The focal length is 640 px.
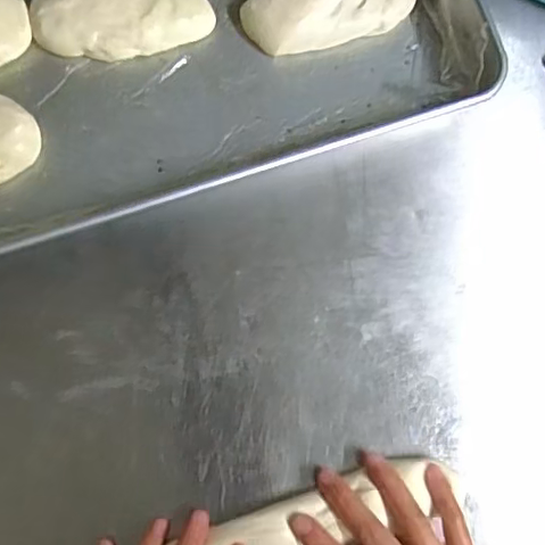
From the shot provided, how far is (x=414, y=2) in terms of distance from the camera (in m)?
0.522

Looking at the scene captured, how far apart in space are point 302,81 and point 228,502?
1.066ft

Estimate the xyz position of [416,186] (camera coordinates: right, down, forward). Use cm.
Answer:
(11.5, -6.9, 51.3)

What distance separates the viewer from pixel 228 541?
1.405ft

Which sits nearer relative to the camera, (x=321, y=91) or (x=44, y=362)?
(x=44, y=362)

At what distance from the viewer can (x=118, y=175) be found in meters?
0.491

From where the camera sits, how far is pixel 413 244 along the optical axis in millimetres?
501

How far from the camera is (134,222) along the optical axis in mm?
478

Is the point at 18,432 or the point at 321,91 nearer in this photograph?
the point at 18,432

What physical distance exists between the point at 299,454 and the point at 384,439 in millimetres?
63

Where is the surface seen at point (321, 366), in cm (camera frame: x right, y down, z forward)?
(3.6, 7.0, 47.4)

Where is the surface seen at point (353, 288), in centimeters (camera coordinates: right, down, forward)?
(6.1, 1.2, 48.7)

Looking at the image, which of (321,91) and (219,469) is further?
(321,91)

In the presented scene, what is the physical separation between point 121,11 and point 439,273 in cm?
31.0

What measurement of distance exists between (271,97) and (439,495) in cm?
32.1

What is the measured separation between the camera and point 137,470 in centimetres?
45.5

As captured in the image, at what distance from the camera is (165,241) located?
480 mm

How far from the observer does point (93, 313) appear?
469mm

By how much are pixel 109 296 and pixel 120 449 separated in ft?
0.362

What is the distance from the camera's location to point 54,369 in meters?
0.465

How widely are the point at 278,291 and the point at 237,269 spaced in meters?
0.035
